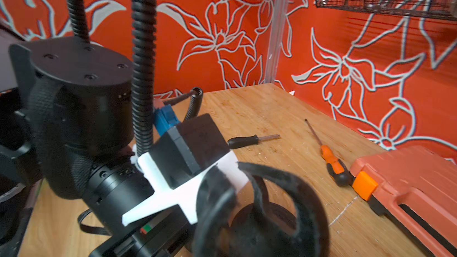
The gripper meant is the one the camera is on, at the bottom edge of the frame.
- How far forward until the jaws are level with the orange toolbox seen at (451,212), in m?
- about 0.135 m
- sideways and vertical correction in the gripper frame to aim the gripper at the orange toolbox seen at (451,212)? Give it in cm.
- 29.8 cm to the right / 11.0 cm down
